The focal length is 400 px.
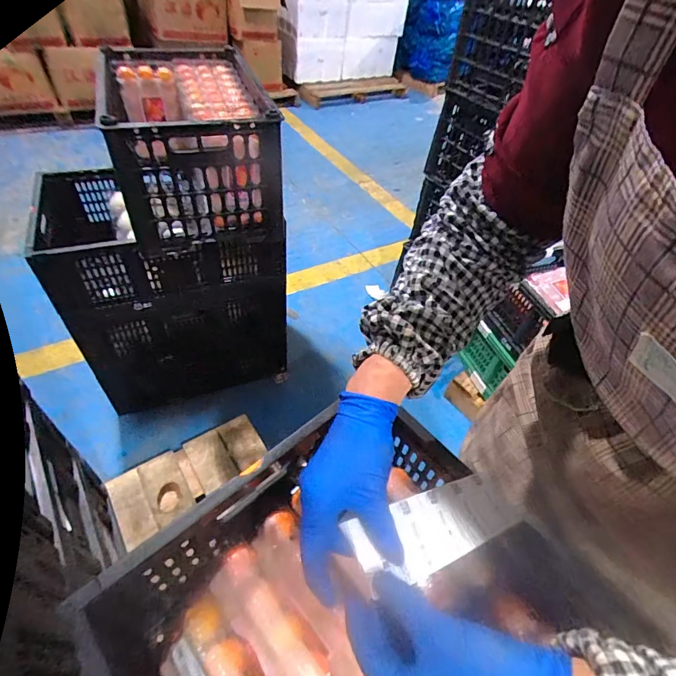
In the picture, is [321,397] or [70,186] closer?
[70,186]

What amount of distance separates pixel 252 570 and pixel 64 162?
213.8 cm

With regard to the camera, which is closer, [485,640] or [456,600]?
[485,640]

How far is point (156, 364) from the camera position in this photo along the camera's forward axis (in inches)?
46.19

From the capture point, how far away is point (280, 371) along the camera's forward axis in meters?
1.402

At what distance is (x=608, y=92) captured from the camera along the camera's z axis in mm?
202

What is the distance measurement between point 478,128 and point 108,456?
1490 millimetres

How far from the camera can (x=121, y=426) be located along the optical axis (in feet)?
3.935

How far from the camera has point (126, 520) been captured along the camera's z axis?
0.965 meters

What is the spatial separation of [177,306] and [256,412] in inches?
18.23

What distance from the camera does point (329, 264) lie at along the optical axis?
179.2 cm

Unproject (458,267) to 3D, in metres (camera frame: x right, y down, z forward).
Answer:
(0.110, -0.064, 0.363)

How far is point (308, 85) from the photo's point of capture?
236.1 centimetres

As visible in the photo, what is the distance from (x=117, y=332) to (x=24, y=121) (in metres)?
1.875

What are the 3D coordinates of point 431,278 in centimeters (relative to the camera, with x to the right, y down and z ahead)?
(8.6, -5.4, 36.7)

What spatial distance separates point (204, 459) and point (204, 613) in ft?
2.272

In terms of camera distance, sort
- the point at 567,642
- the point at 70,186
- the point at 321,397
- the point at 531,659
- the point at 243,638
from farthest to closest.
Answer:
1. the point at 321,397
2. the point at 70,186
3. the point at 243,638
4. the point at 567,642
5. the point at 531,659

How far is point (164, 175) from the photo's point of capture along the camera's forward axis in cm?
76.4

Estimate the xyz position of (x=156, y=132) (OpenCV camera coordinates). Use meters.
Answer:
(-0.318, -0.359, 0.699)

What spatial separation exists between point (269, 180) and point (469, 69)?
74.4 cm

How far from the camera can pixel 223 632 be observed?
42.7 cm

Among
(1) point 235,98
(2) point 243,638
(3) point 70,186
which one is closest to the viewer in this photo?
(2) point 243,638

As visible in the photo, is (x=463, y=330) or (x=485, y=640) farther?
(x=463, y=330)
